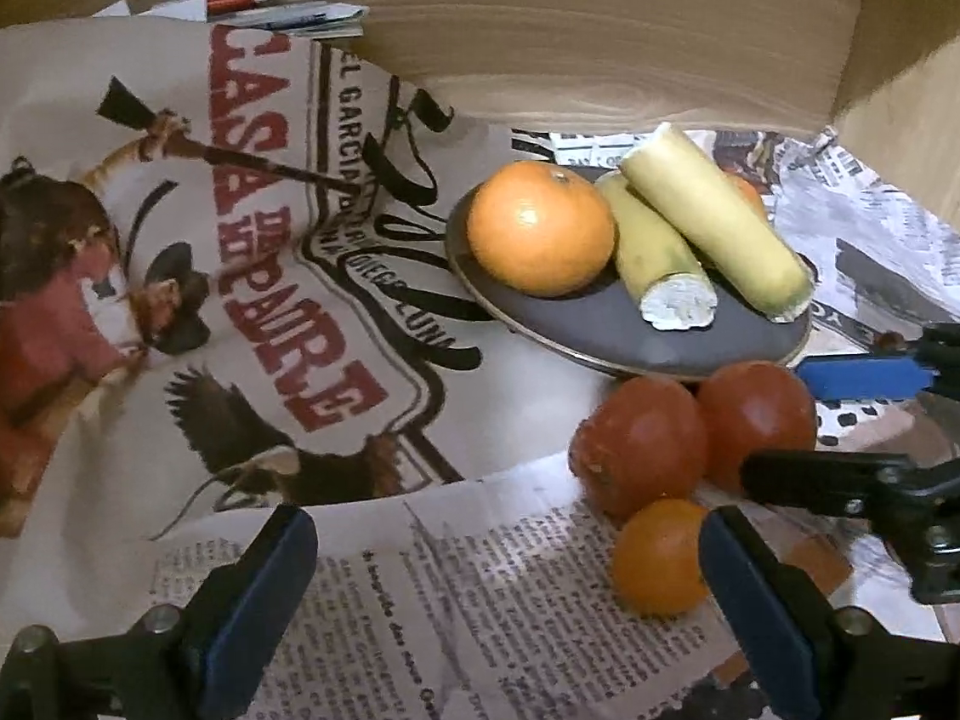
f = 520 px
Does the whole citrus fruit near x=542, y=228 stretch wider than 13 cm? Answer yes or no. No.
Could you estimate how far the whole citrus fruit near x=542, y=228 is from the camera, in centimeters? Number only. 20.8
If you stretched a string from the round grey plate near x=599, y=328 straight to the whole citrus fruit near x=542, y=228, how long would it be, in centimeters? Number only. 5.2
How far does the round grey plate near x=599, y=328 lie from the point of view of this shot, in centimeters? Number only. 22.9
